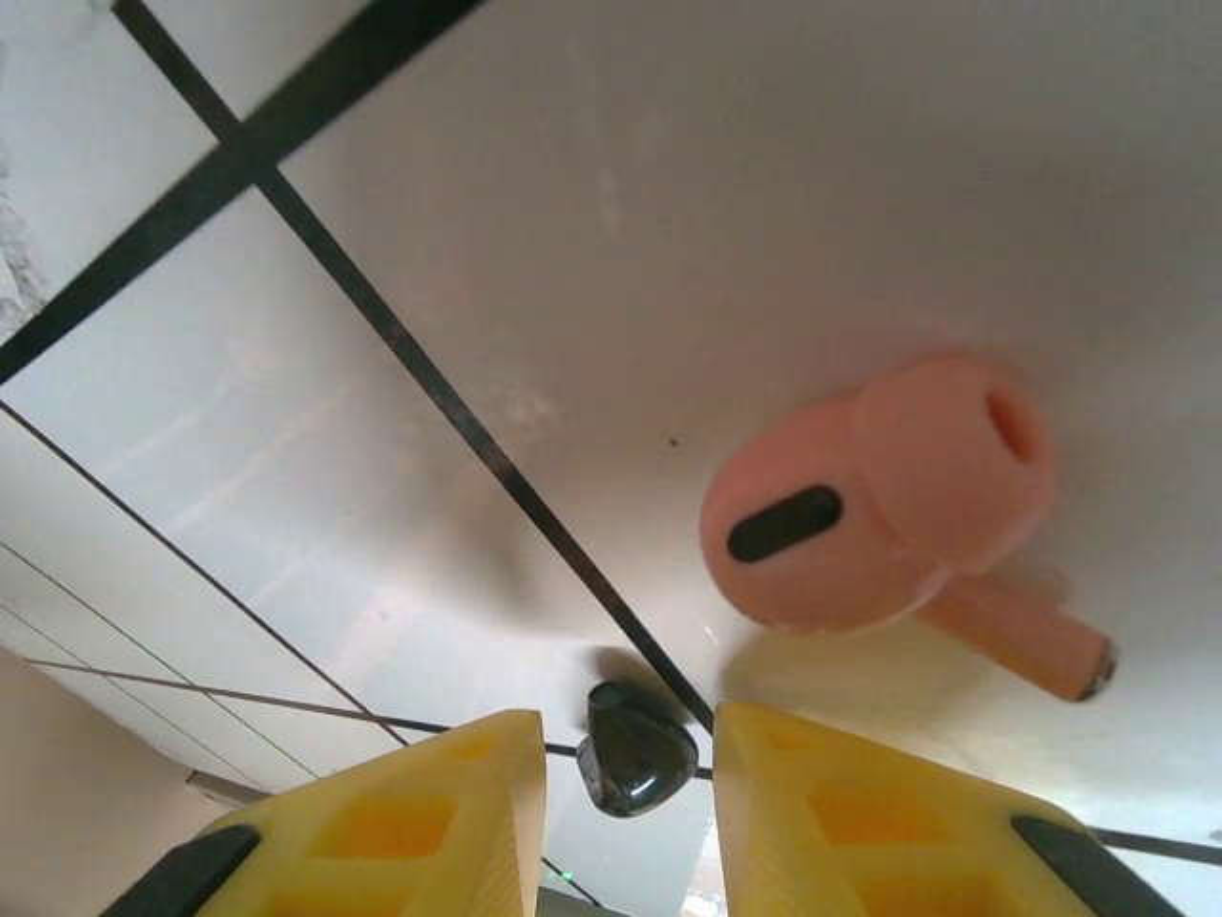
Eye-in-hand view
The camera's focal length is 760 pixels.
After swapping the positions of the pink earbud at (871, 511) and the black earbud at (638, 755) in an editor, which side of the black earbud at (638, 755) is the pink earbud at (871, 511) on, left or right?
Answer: left
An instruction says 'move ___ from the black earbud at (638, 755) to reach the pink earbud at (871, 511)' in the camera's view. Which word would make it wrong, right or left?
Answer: left
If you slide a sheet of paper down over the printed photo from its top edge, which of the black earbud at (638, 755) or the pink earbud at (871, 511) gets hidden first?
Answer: the pink earbud
